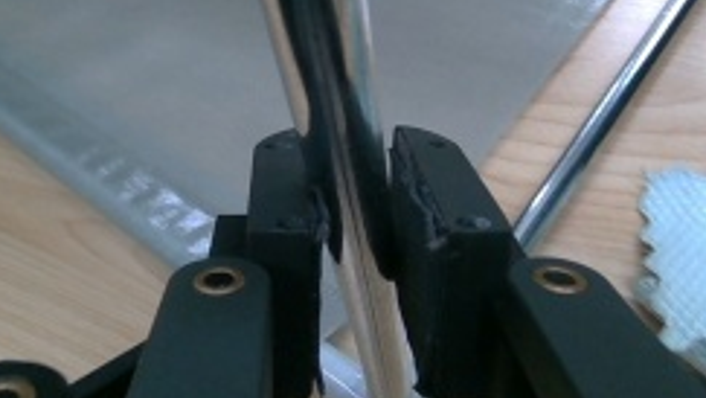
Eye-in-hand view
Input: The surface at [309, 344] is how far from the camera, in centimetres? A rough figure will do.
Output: Close to 8 cm.
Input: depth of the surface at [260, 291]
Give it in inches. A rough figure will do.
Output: Approximately 3 in.
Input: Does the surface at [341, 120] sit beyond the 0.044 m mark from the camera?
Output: yep
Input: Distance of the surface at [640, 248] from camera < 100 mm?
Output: nope
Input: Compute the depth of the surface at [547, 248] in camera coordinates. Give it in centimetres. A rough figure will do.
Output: That's 20 cm.
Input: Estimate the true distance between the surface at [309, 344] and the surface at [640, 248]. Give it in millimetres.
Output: Approximately 147 mm.
